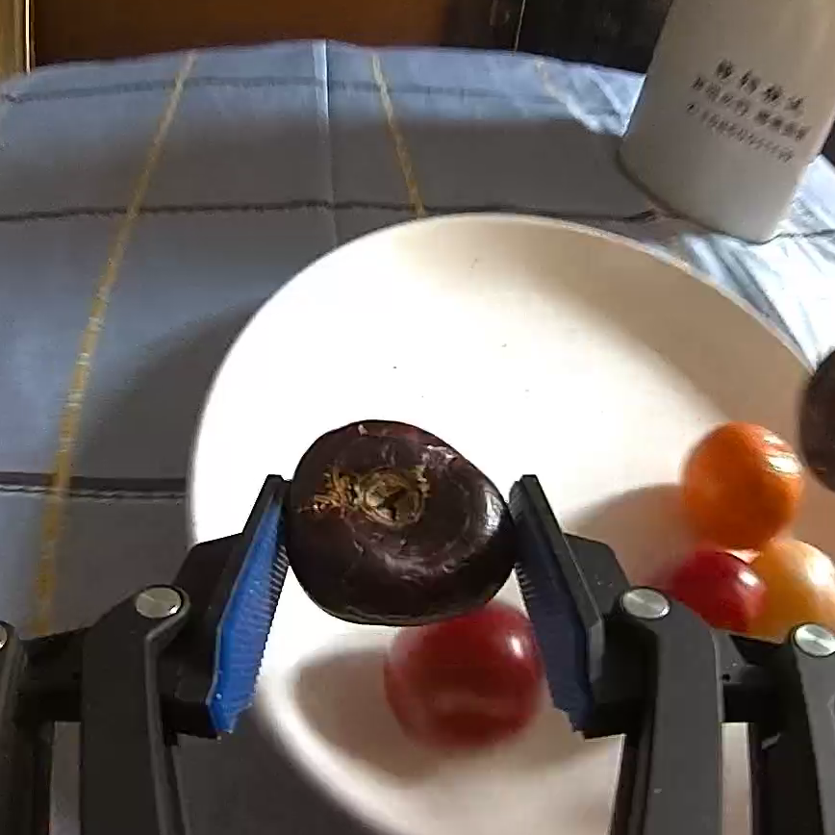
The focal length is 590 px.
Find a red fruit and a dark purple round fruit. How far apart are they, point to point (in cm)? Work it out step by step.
Red fruit: pixel (464, 675), depth ≈ 11.6 cm
Dark purple round fruit: pixel (399, 531), depth ≈ 10.5 cm
Gap across the image ≈ 4.2 cm
Depth gap = 11.6 − 10.5 = 1.1 cm
Total distance = √(gap across the image² + depth gap²) = √(4.2² + 1.1²) = 4.3 cm
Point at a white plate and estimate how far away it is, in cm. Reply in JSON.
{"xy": [505, 310], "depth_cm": 25.5}
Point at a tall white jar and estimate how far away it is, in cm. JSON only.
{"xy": [755, 69], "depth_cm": 28.4}
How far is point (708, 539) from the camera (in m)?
0.175
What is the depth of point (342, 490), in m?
0.110
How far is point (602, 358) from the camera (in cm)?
24.9
